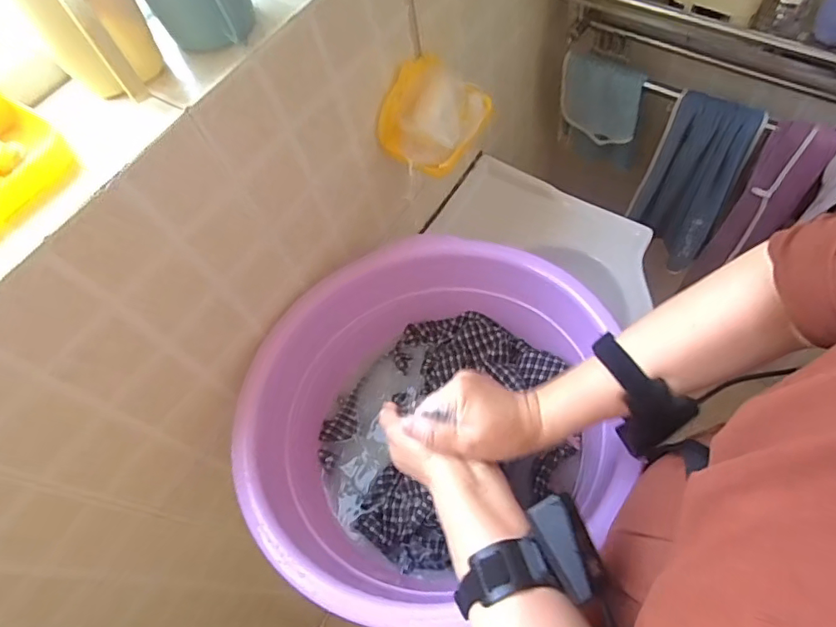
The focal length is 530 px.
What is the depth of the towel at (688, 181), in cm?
96.2
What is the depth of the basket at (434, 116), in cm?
62.8
